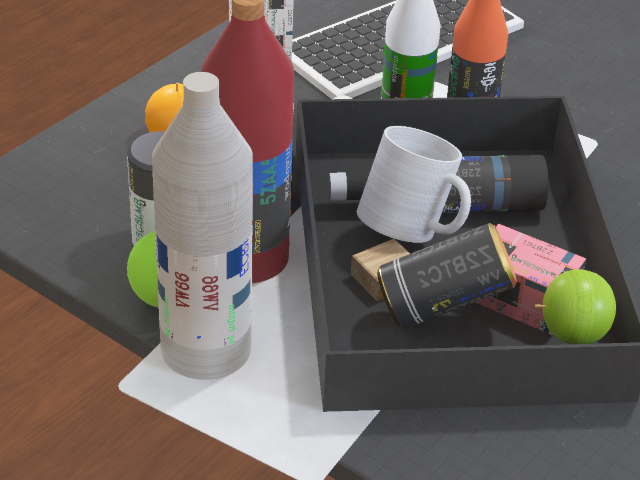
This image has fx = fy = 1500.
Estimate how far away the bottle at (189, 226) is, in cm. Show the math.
Actual size ≈ 8.5 cm
Edge pixels: (155, 226), (251, 226)
Size in pixels = 251 - 155 = 96 px
Depth = focal length × actual size / size in pixels = 1500 × 8.5 / 96 = 132.8 cm
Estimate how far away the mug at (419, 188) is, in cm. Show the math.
Actual size ≈ 10.9 cm
Edge pixels: (370, 171), (469, 205)
Size in pixels = √((469 - 370)² + (205 - 171)²) = 105 px
Depth = focal length × actual size / size in pixels = 1500 × 10.9 / 105 = 155.7 cm
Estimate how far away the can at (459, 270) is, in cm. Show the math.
Actual size ≈ 12.4 cm
Edge pixels: (384, 299), (507, 253)
Size in pixels = √((507 - 384)² + (299 - 253)²) = 131 px
Depth = focal length × actual size / size in pixels = 1500 × 12.4 / 131 = 142.0 cm
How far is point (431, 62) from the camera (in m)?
1.679
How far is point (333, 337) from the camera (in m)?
1.477
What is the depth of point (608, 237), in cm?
150.2
